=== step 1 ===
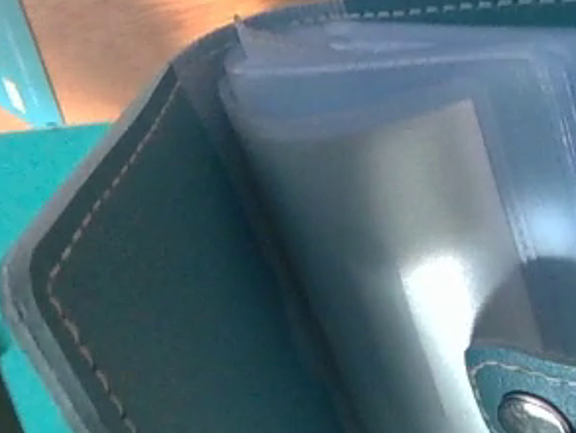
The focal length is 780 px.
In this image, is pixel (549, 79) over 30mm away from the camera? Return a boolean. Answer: True
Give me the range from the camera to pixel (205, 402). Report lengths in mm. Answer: 91mm
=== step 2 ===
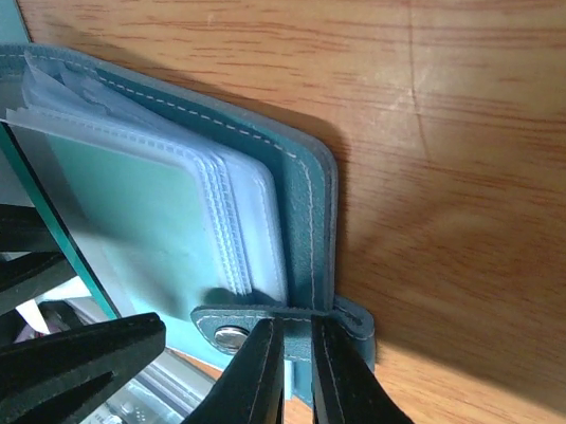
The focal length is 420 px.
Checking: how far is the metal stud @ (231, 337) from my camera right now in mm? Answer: 102mm
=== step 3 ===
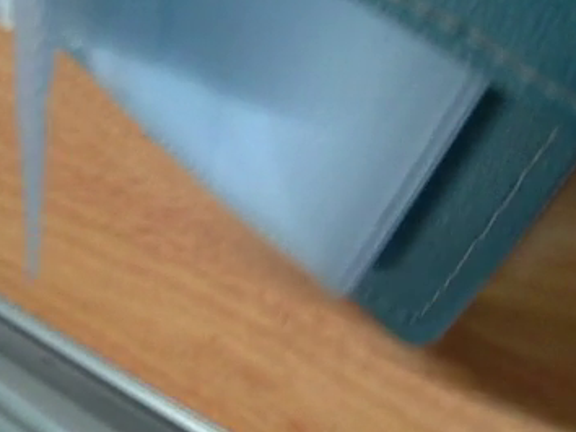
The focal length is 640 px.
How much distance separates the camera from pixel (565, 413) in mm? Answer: 98mm
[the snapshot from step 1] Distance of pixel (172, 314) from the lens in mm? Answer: 90mm
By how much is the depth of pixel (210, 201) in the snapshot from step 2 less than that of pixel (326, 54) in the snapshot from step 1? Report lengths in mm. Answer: 23mm
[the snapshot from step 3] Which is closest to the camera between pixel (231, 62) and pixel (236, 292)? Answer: Pixel (231, 62)
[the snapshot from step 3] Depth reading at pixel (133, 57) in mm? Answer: 91mm
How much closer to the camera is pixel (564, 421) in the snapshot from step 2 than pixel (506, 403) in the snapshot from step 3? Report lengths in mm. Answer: 30mm
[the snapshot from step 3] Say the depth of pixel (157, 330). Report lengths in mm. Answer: 144mm
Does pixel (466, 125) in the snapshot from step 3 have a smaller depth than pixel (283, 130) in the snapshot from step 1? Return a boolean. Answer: True
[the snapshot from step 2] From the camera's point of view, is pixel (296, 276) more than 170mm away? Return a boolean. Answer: False
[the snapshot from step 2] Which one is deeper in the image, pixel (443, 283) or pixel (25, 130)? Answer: Pixel (25, 130)
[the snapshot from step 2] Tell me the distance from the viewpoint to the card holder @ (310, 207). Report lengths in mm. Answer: 71mm
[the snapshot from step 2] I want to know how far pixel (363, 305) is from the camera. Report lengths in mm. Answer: 88mm
